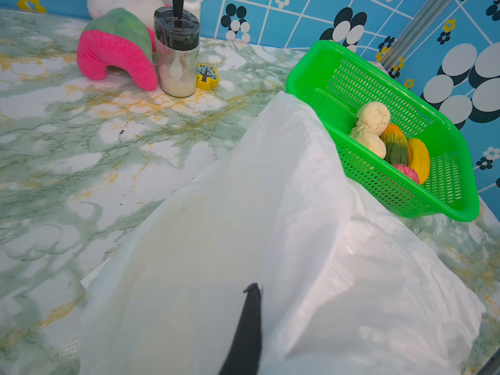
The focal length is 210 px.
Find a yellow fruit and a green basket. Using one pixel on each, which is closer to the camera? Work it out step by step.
Yellow fruit: at (418, 150), depth ≈ 45.3 cm
Green basket: at (334, 81), depth ≈ 50.7 cm
Depths: 45.3 < 50.7
Closer: yellow fruit
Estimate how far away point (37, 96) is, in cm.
29.9
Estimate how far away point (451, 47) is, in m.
0.617
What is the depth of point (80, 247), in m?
0.235
